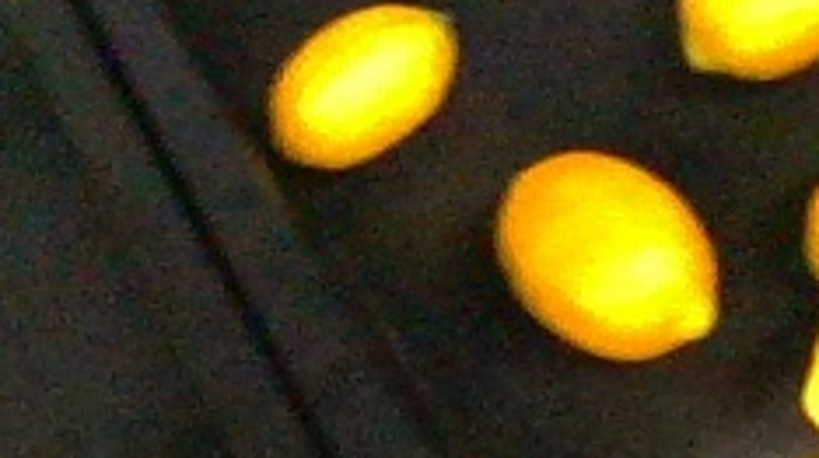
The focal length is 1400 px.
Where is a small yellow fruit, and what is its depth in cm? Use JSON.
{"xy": [607, 256], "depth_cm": 47.7}
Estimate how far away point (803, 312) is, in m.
0.487
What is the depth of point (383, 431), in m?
0.460
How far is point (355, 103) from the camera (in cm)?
57.3
